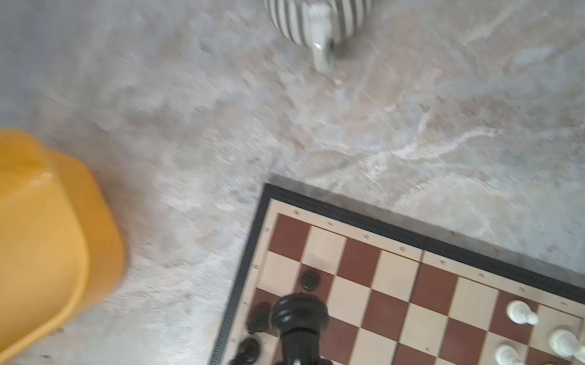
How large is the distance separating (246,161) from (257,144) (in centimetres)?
1.8

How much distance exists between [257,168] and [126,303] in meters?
0.176

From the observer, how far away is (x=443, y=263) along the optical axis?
25.5 cm

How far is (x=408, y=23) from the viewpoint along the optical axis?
305mm

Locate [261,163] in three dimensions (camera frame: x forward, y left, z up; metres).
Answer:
(0.309, 0.029, 0.015)

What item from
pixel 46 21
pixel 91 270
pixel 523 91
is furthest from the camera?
pixel 46 21

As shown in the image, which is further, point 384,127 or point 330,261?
point 384,127

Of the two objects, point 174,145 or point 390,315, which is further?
point 174,145

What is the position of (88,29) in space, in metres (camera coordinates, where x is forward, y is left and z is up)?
(0.360, 0.218, 0.153)

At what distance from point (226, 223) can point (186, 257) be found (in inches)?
1.93

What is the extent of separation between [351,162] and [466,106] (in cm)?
11.2

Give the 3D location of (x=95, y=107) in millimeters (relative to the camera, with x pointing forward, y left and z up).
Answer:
(346, 205, 72)

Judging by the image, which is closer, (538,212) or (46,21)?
(538,212)

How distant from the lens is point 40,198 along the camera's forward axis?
33.7cm

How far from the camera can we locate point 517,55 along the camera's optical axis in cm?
28.5

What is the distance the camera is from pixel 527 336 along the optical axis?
23.8cm

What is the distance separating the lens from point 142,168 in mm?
328

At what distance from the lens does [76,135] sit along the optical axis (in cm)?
34.5

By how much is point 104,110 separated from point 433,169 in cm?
33.1

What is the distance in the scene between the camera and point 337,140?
0.300m

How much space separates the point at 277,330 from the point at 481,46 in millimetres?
307

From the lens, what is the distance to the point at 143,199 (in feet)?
1.061

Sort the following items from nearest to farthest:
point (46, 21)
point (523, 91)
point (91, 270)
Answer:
point (91, 270), point (523, 91), point (46, 21)
